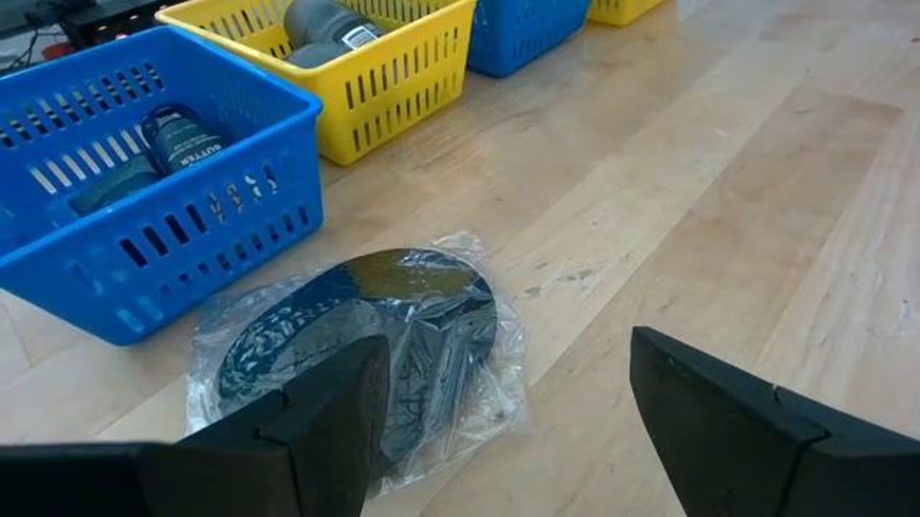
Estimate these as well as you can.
Does the dark bottle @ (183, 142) need to move down or up in the image so that it reaches the blue bin @ (117, 270)? Format: JSON
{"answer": "down"}

Should the robot move its gripper left or right to get away from the dark bottle? Format: JSON
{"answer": "right"}

Which direction in the image should the blue bin @ (117, 270) move to be in line with the gripper? Say right or left. Format: JSON
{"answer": "right"}

which direction in depth does the blue bin @ (117, 270) travel to get to the dark bottle: farther from the camera or closer to it? Format: JSON
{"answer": "farther"}

